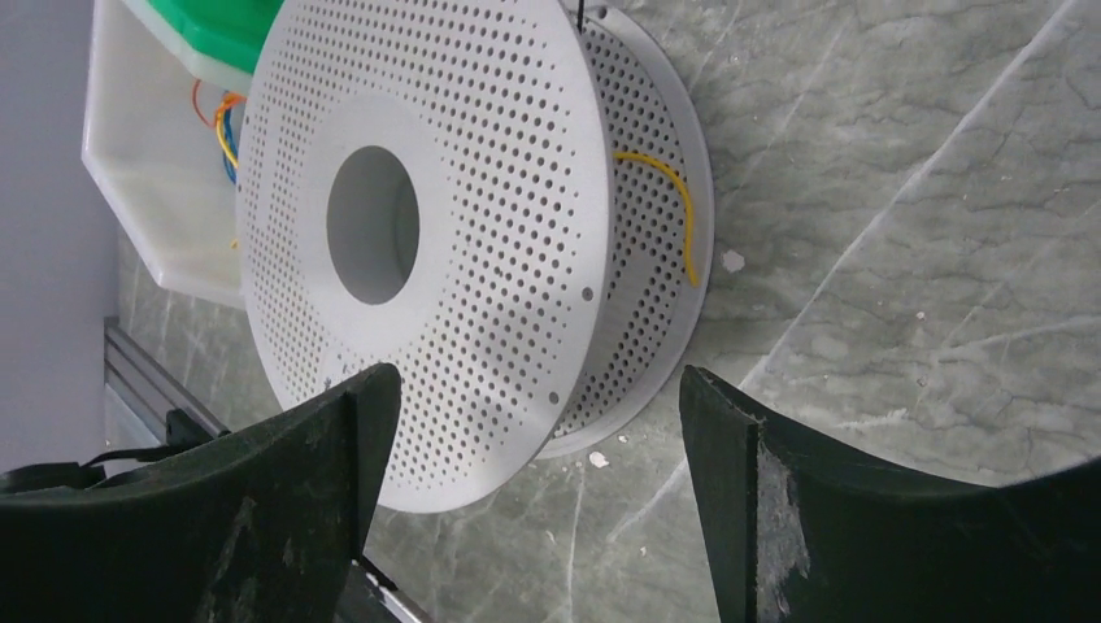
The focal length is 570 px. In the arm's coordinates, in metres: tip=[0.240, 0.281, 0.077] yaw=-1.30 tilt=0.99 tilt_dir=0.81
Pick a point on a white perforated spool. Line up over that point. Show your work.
White perforated spool: pixel (442, 81)
Where the gripper would land: (546, 377)
Gap right in the picture ≈ -0.036 m
Gap up in the picture ≈ 0.085 m
Picture right, in the arm's axes = (cos(yaw), sin(yaw)) = (cos(-1.30), sin(-1.30)) = (0.267, -0.964)
Picture up, in the arm's axes = (-sin(yaw), cos(yaw)) = (0.964, 0.267)
Move = gap right * picture right + gap up * picture up = -0.036 * (0.267, -0.964) + 0.085 * (0.964, 0.267) = (0.072, 0.057) m
Goal = tip + move = (0.240, 0.281) + (0.072, 0.057) = (0.312, 0.338) m
Distance to move = sqrt(0.072^2 + 0.057^2) = 0.092 m
Lined up to begin with (within 0.02 m)? 0.092 >= 0.02, so no
